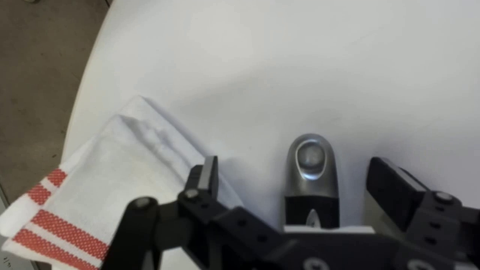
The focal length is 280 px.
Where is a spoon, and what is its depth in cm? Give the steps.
Pixel: (312, 180)
Endpoints: (286, 180), (337, 180)
Size in the image = 337 − 286 = 51 px
Actual size ≈ 2.8 cm
Distance = focal length × actual size ÷ size in the image = 280 × 2.8 ÷ 51 = 15.4 cm
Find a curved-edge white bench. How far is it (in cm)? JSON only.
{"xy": [300, 75], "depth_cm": 16.8}
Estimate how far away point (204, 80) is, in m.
0.183
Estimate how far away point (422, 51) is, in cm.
15.2
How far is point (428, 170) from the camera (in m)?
0.161
